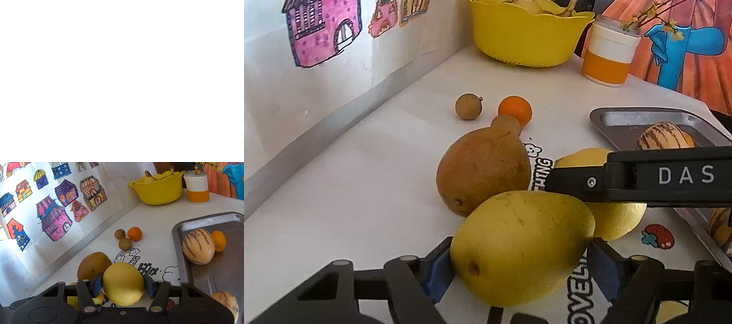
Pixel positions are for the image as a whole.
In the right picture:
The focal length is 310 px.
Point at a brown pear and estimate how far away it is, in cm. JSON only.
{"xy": [483, 169], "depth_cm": 16.6}
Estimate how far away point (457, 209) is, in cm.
16.8
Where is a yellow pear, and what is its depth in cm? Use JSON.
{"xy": [521, 247], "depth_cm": 11.4}
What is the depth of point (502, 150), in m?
0.176
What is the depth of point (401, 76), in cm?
30.7
